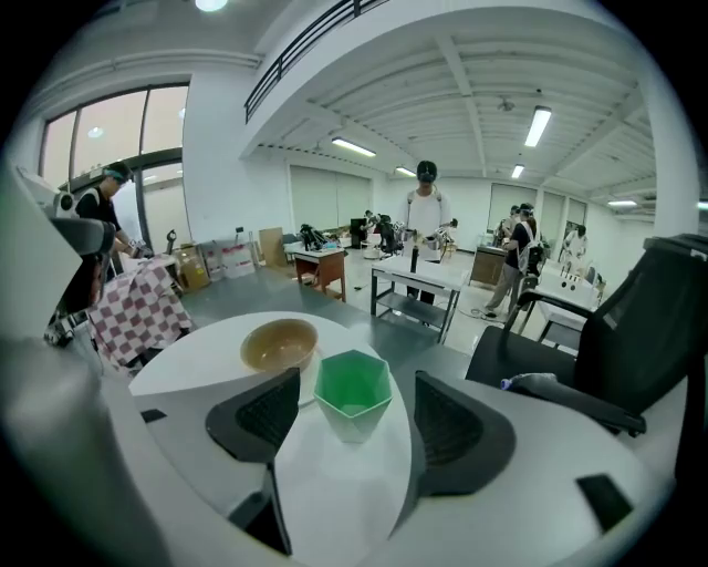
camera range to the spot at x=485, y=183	3826 mm
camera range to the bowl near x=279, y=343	278 mm
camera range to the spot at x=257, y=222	3306 mm
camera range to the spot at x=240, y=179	2734 mm
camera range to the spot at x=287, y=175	3389 mm
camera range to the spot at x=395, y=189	5611 mm
